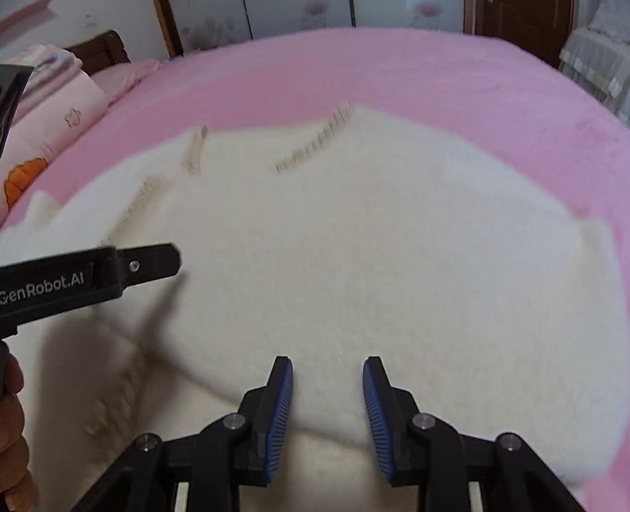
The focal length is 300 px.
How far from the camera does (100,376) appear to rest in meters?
0.141

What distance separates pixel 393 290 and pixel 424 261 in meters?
0.028

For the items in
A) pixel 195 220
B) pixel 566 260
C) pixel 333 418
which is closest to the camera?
pixel 333 418

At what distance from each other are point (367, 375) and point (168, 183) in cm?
26.8

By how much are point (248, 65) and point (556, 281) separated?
816 millimetres

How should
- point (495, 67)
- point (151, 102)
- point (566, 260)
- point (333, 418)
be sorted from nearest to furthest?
1. point (333, 418)
2. point (566, 260)
3. point (495, 67)
4. point (151, 102)

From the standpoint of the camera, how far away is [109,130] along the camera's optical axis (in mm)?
582

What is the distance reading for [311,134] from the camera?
0.284 meters

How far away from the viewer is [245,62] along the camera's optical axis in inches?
28.22

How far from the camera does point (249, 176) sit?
0.251m

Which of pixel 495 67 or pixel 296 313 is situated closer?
pixel 296 313

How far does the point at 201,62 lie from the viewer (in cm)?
97.4

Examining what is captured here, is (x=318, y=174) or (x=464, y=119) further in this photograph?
(x=464, y=119)

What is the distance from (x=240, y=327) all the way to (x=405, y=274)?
97 mm

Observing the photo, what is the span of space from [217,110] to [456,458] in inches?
20.08

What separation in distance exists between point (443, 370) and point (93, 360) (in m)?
0.214

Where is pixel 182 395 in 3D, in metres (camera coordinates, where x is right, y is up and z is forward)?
(-0.071, -0.071, 0.132)

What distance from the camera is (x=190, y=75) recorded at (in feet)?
2.644

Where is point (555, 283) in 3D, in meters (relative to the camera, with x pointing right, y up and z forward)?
(0.150, -0.013, 0.139)

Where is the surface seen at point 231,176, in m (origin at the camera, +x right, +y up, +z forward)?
(-0.076, 0.073, 0.255)

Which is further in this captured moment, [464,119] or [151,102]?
[151,102]

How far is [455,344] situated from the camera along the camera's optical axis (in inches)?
5.16

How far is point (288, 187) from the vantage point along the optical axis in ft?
0.755
